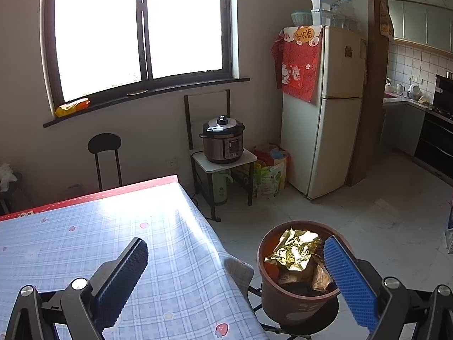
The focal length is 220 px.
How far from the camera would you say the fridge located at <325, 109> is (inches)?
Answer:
52.6
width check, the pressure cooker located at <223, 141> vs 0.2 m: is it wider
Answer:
yes
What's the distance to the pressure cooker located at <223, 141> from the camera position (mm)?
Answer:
1358
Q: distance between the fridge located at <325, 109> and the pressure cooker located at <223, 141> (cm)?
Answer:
71.3
